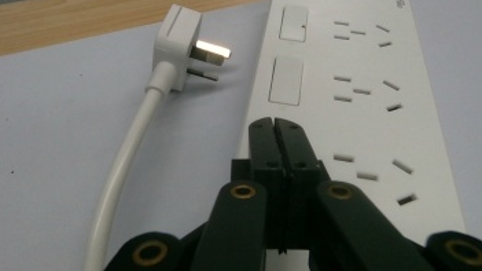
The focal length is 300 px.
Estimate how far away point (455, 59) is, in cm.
19.1
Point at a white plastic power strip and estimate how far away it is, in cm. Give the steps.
Location: (341, 83)
Opposite edges: (254, 84), (438, 124)
Size in pixels = sqrt((438 - 254)^2 + (124 - 84)^2) = 188 px
Real size ≈ 8.4 cm
Depth = focal length * real size / size in pixels = 300 * 8.4 / 188 = 13.4 cm
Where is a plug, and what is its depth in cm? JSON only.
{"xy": [180, 48], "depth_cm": 14.5}
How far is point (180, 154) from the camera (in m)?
0.148
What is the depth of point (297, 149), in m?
0.084
